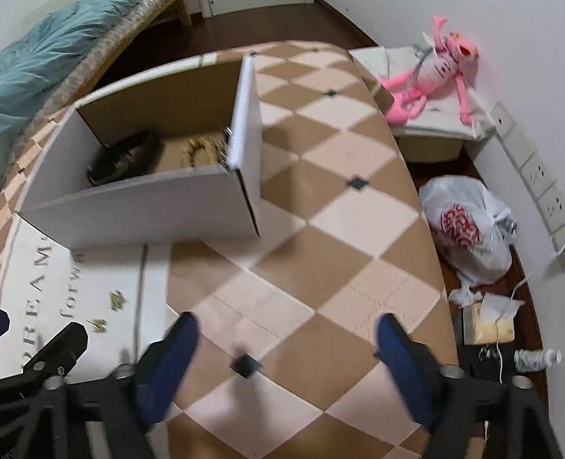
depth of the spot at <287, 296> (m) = 0.159
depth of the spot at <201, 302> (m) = 0.161
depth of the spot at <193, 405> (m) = 0.130
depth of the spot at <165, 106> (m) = 0.205
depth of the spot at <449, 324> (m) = 0.141
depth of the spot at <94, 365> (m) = 0.141
